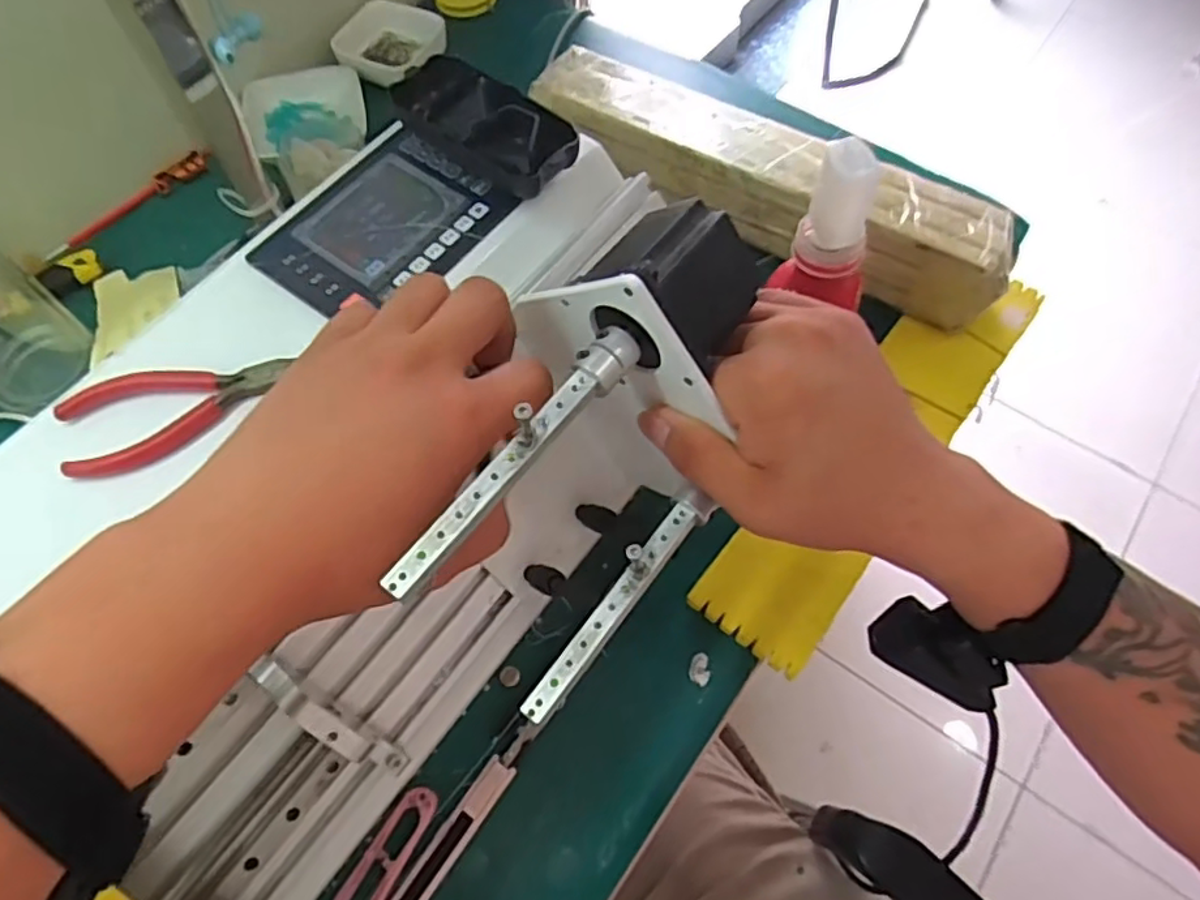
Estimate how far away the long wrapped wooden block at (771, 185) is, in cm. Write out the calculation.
Edge pixels: (530, 92), (1008, 284)
Real size ≈ 37.9 cm
Size in the image = sqrt((1008 - 530)^2 + (284 - 92)^2) = 515 px
Focal length ≈ 730 px
Distance from the camera = focal length * real size / size in the image = 730 * 37.9 / 515 = 53.7 cm
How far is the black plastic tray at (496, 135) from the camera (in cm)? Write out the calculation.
Edge pixels: (405, 77), (557, 175)
Real size ≈ 10.1 cm
Size in the image = sqrt((557 - 405)^2 + (175 - 77)^2) = 181 px
Distance from the camera = focal length * real size / size in the image = 730 * 10.1 / 181 = 40.7 cm
